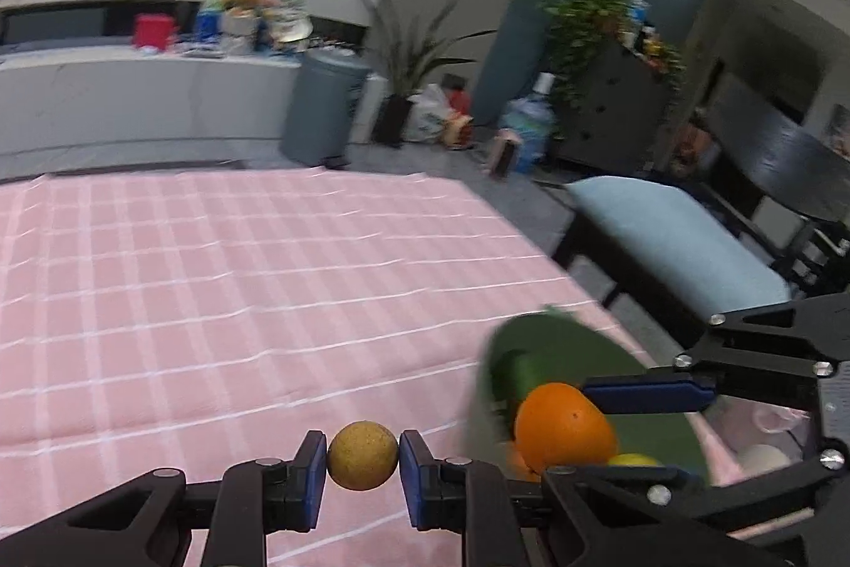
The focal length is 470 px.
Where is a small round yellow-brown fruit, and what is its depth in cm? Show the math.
Position in the image: (362, 465)
Opposite edges: (362, 421), (362, 491)
Span in the image = 491 - 421 = 70 px
Real span ≈ 2.4 cm
Depth = focal length * real span / span in the image = 470 * 2.4 / 70 = 16.1 cm
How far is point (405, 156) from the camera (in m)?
1.805
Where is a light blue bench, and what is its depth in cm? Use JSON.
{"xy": [673, 239], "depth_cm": 57.8}
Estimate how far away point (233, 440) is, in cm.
25.7
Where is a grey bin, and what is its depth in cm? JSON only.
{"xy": [321, 107], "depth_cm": 135.6}
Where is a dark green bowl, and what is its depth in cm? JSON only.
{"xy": [565, 339], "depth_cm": 32.8}
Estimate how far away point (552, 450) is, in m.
0.156
